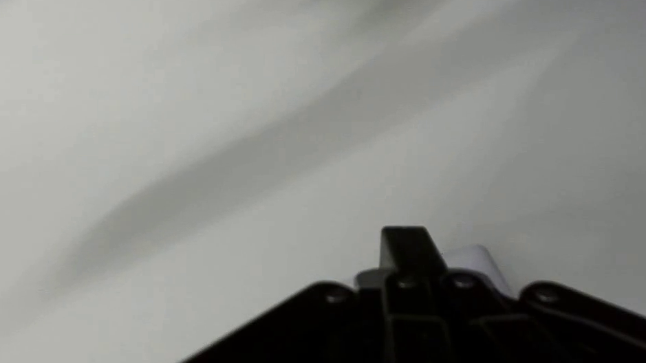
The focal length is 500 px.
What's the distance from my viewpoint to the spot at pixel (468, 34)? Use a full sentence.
Looking through the camera, the spot at pixel (468, 34) is about 30.6cm away.

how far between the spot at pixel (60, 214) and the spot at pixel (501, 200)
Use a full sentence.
The spot at pixel (60, 214) and the spot at pixel (501, 200) sit about 22.2cm from each other.

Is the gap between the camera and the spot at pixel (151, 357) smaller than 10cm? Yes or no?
no

